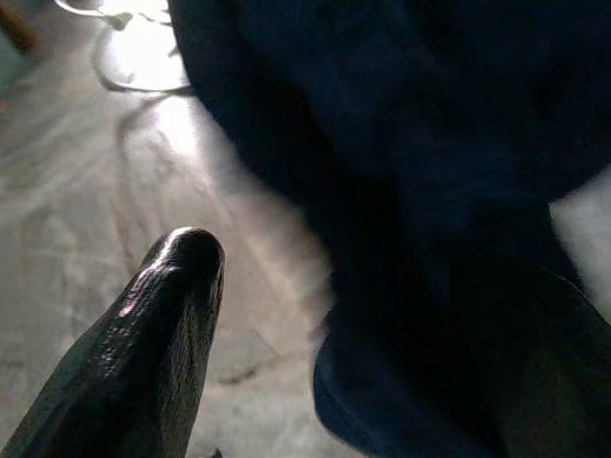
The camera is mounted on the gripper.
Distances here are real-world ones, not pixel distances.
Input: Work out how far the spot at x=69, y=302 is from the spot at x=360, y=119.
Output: 1254 mm
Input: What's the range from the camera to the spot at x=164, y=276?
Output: 76 mm
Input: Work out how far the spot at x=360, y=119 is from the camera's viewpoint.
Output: 84 mm
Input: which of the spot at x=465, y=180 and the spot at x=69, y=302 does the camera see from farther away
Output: the spot at x=69, y=302
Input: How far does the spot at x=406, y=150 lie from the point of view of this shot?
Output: 83 mm
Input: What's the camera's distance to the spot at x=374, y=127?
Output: 84 mm
